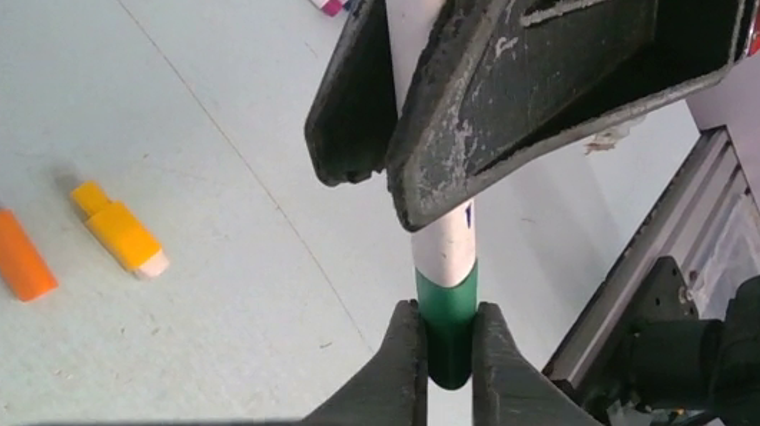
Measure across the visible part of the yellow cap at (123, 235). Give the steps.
Physical size ~ 4.1 cm
Edge pixels: (78, 187), (158, 273)
Size in pixels = sqrt((158 - 78)**2 + (273 - 187)**2) = 117 px
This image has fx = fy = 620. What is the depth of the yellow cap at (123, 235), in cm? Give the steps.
Depth = focal length * physical size / size in pixels = 620 * 4.1 / 117 = 21.7 cm
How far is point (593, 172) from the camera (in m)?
0.464
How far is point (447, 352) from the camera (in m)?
0.132
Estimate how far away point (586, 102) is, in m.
0.114
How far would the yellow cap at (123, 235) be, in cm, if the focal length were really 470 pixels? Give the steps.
Depth = focal length * physical size / size in pixels = 470 * 4.1 / 117 = 16.5 cm
